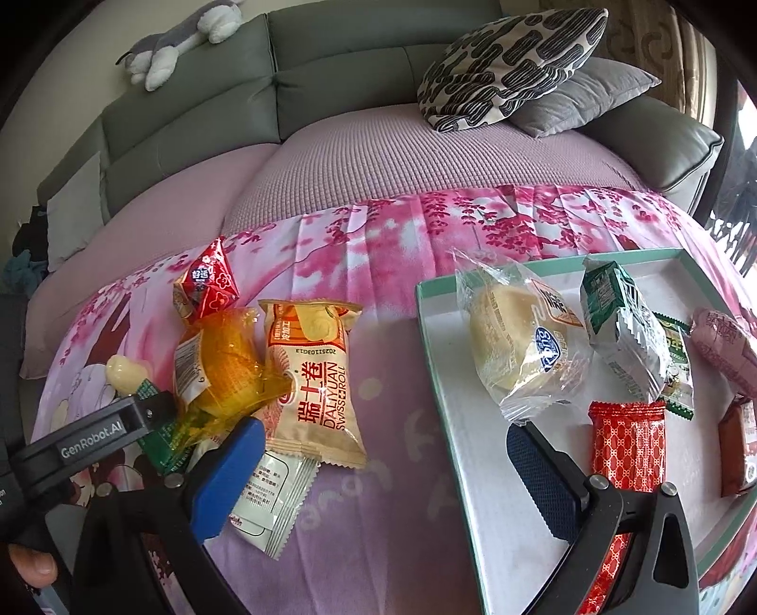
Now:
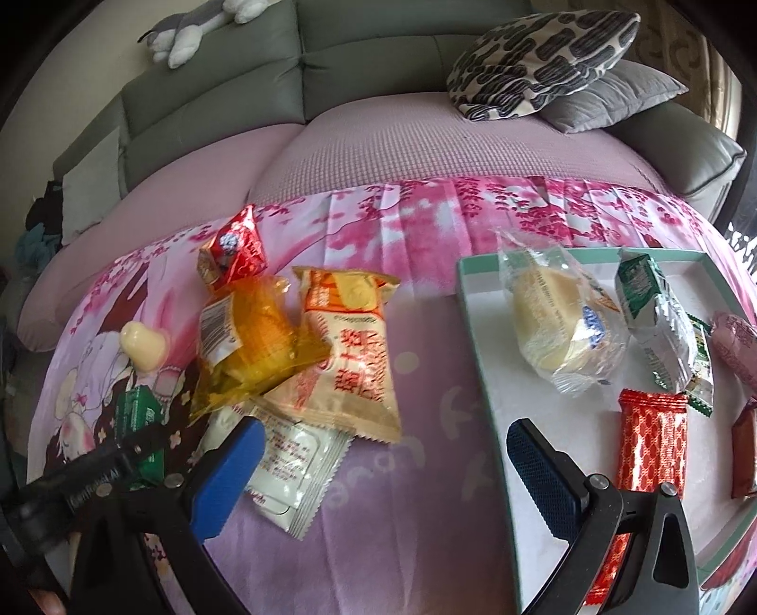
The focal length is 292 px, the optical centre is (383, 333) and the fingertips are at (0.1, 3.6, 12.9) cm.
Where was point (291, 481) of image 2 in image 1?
[265, 505]
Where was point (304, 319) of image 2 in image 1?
[268, 354]
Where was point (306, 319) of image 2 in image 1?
[270, 353]
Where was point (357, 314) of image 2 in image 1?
[317, 346]
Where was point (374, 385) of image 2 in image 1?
[335, 415]
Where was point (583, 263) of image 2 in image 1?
[548, 275]
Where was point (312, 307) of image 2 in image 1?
[275, 341]
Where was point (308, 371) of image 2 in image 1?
[272, 405]
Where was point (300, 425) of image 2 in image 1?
[270, 453]
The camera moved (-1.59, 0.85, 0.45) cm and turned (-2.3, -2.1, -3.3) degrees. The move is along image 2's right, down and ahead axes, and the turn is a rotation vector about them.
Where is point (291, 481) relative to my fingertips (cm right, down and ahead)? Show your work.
Same point in image 1: (265, 505)
Lens distortion: too large to triangulate
Depth ≈ 12.3 cm
Right of the camera ≈ -4.4 cm
Down from the camera ≈ 7.1 cm
From the fingertips = (right, down, depth) - fingertips = (-4.4, 7.1, 12.3) - (0.1, 3.6, 12.9) = (-4.5, 3.5, -0.6) cm
Between the fingers? no
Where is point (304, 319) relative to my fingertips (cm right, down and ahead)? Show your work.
Same point in image 1: (268, 354)
Lens distortion: too large to triangulate
Depth ≈ 14.0 cm
Right of the camera = (x - centre x) × depth / focal length = (304 - 383) × 14.0 / 292 = -3.8 cm
Down from the camera = (y - centre y) × depth / focal length = (319 - 333) × 14.0 / 292 = -0.7 cm
From the fingertips = (right, down, depth) - fingertips = (-3.8, -0.7, 14.0) - (0.1, 3.6, 12.9) = (-3.9, -4.3, 1.1) cm
Between the fingers? no
